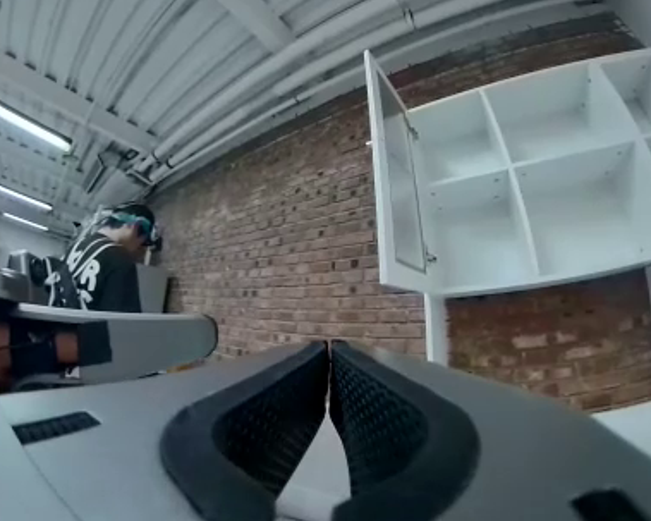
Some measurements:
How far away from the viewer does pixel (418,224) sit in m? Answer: It's roughly 0.66m from the lens.
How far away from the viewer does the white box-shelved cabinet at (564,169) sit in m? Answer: It's roughly 0.58m from the lens.
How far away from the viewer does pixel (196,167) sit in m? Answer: It's roughly 2.36m from the lens.
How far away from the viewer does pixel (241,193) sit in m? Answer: It's roughly 1.80m from the lens.
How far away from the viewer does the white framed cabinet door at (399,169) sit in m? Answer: It's roughly 0.60m from the lens.
